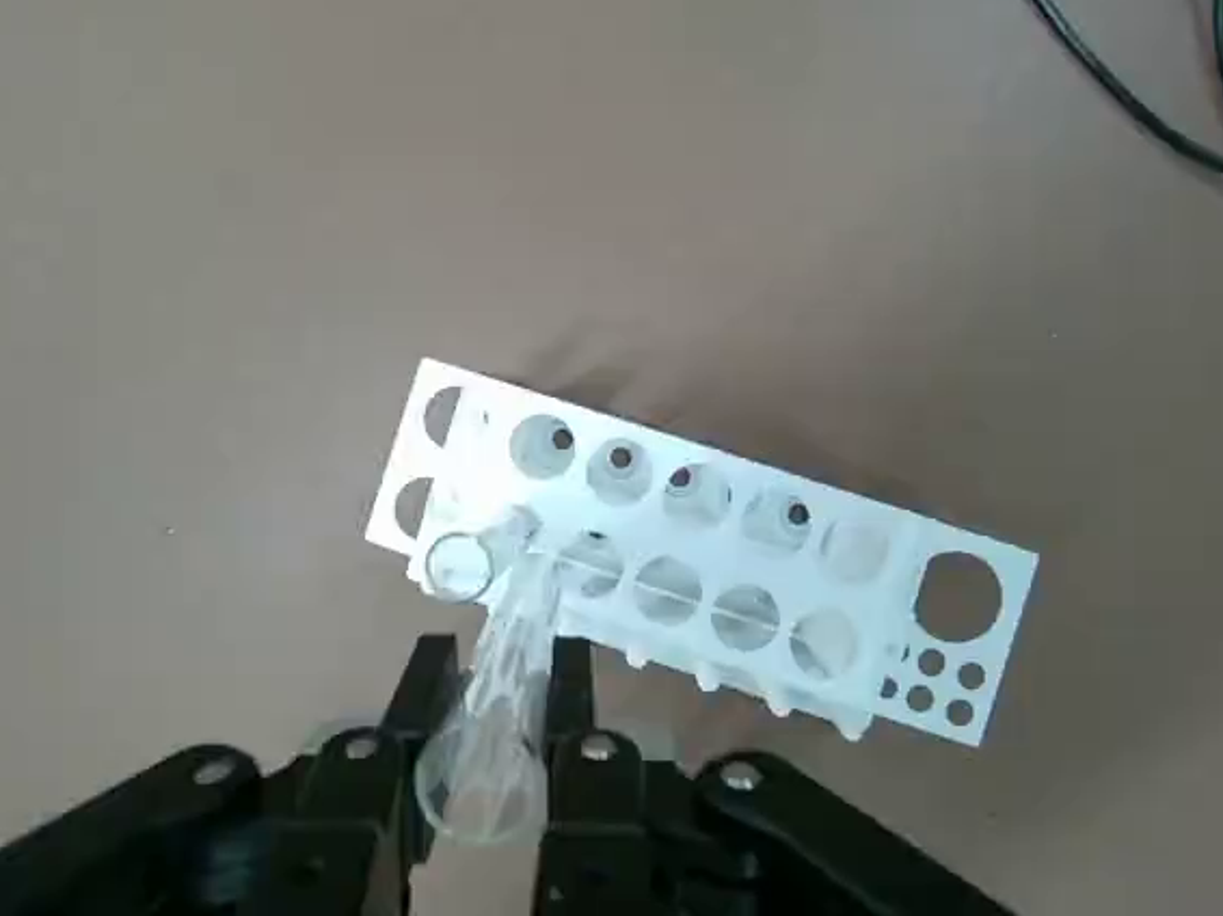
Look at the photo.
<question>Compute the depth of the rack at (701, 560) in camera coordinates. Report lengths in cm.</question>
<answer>Around 28.8cm</answer>
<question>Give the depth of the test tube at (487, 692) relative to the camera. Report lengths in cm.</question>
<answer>Around 13.3cm</answer>
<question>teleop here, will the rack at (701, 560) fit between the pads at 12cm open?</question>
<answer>Yes</answer>
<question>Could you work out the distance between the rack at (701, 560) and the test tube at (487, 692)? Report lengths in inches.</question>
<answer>Around 6.6in</answer>
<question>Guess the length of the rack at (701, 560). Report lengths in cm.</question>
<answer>Around 22.3cm</answer>
